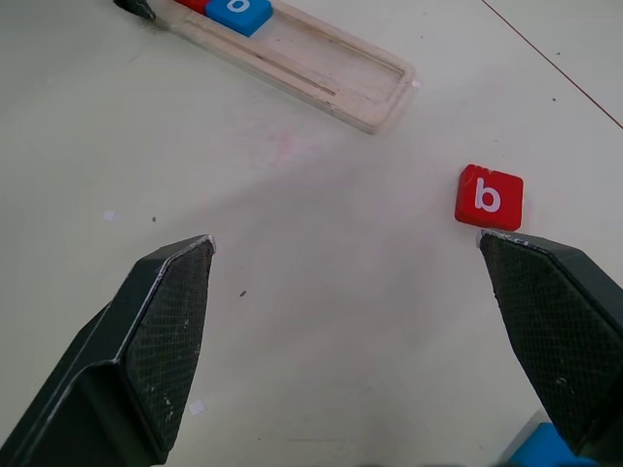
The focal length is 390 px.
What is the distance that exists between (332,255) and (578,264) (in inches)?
4.63

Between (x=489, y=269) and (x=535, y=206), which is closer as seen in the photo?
(x=489, y=269)

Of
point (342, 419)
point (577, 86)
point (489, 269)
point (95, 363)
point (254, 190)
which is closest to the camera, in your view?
point (95, 363)

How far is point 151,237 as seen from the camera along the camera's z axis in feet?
0.586

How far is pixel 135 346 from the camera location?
6.0 centimetres

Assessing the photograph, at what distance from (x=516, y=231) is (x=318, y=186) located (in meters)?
0.105

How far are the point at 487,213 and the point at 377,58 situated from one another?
126 mm

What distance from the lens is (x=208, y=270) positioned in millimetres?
102

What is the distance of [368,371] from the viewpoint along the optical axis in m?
0.155

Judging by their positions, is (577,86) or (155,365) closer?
(155,365)

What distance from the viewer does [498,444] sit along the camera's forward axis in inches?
5.58

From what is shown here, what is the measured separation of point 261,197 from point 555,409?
0.150m

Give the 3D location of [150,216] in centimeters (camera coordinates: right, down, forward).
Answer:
(-7.5, -0.8, 18.4)

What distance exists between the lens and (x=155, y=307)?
6.6cm

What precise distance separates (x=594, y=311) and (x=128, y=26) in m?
0.282

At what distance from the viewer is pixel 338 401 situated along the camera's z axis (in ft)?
0.492

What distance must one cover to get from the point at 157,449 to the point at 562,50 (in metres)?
0.330

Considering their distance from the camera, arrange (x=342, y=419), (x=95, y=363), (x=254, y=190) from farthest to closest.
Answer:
(x=254, y=190) → (x=342, y=419) → (x=95, y=363)

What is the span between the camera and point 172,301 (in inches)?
2.88

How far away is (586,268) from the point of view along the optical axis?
0.228 feet

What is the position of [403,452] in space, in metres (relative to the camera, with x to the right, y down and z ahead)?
(0.036, 0.083, 0.142)

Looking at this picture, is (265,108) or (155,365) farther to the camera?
(265,108)

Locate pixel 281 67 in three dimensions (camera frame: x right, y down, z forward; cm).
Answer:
(-1.5, -10.2, 23.5)
